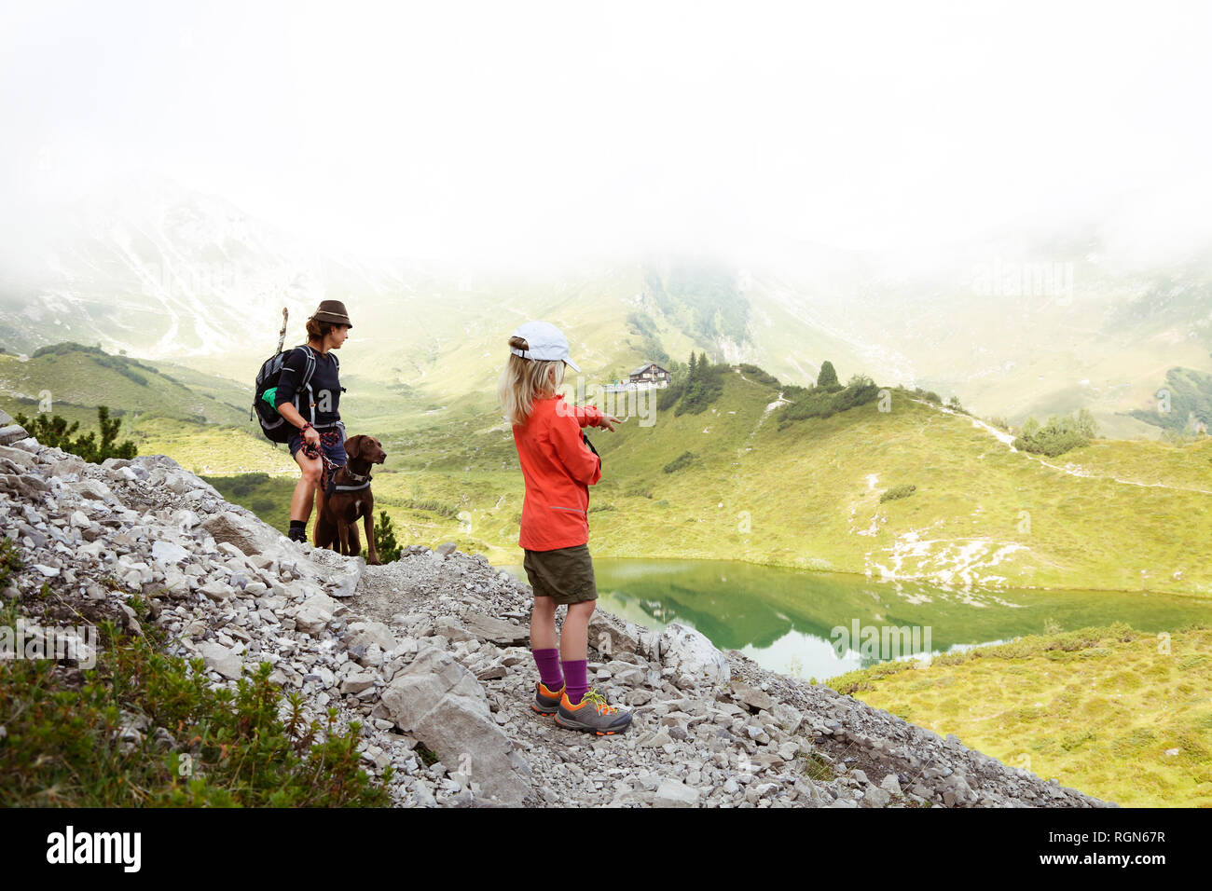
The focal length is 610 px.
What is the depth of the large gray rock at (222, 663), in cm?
437.9
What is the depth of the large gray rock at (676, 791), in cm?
431.2
